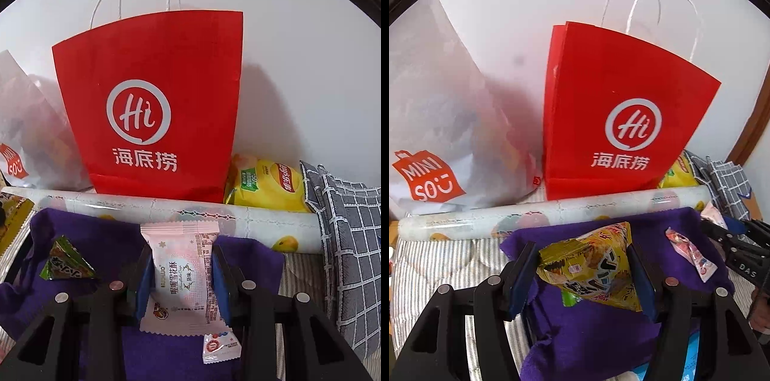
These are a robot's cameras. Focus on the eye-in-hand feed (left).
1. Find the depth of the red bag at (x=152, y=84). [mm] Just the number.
168
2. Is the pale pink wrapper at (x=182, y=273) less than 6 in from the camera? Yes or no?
Yes.
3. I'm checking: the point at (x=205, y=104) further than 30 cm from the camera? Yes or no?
No.
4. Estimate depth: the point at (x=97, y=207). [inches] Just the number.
9.3
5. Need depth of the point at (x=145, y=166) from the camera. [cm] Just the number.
24.7
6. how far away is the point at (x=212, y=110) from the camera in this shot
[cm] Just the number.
17.7
